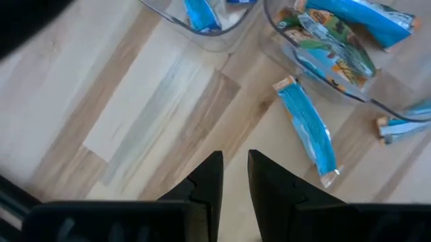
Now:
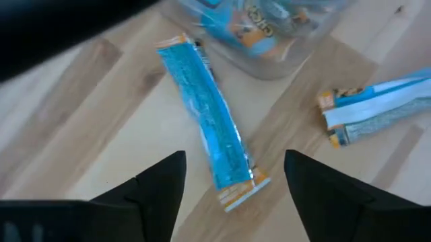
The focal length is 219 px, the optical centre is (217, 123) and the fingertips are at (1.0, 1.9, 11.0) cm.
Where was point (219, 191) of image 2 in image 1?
[321, 176]
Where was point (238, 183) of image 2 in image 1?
[330, 172]
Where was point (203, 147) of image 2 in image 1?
[311, 154]
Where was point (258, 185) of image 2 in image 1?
[338, 170]
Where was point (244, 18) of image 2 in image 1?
[339, 72]
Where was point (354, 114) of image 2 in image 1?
[398, 129]
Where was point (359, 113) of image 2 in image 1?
[401, 129]
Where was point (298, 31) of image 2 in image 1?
[372, 78]
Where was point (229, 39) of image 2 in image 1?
[325, 81]
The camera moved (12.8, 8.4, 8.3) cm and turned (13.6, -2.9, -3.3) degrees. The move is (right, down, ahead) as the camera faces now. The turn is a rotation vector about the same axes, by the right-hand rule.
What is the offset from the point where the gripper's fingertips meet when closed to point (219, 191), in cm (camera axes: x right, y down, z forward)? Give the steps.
Same point in image 1: (321, 176)
Lens distortion: small
Corrected for the turn = (321, 176) rotated by (-13.6, 2.9, 3.3) degrees = (341, 245)
Disparity in x = 341 - 219 = 122 px
Pixels from centre = 341 - 217 = 124 px
Depth = (focal length · move right - pixels from centre · move ahead) / disparity = (219 · 12.8 - 124 · 8.3) / 122 = (2803.2 - 1029.2) / 122 = 1774 / 122 = 14.5 cm
Right of the camera = (x - centre x) · depth / focal length = (219 - 217) · 14.5 / 219 = 0.1 cm
Down from the camera = (y - centre y) · depth / focal length = (191 - 123) · 14.5 / 219 = 4.5 cm
From the fingertips = (right, down, depth) - fingertips = (0.1, 4.5, 14.5) - (1.0, 1.9, 11.0) = (-0.9, 2.6, 3.5) cm
Between the fingers? no
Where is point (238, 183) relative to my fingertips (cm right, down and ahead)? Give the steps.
Same point in image 1: (330, 172)
Lens distortion: small
Corrected for the turn = (330, 172) rotated by (-13.6, 2.9, 3.3) degrees = (351, 241)
Disparity in x = 351 - 238 = 113 px
Pixels from centre = 351 - 217 = 134 px
Depth = (focal length · move right - pixels from centre · move ahead) / disparity = (219 · 12.8 - 134 · 8.3) / 113 = (2803.2 - 1112.2) / 113 = 1691 / 113 = 15.0 cm
Right of the camera = (x - centre x) · depth / focal length = (238 - 217) · 15.0 / 219 = 1.4 cm
Down from the camera = (y - centre y) · depth / focal length = (183 - 123) · 15.0 / 219 = 4.1 cm
From the fingertips = (right, down, depth) - fingertips = (1.4, 4.1, 15.0) - (1.0, 1.9, 11.0) = (0.4, 2.2, 4.0) cm
Between the fingers? no
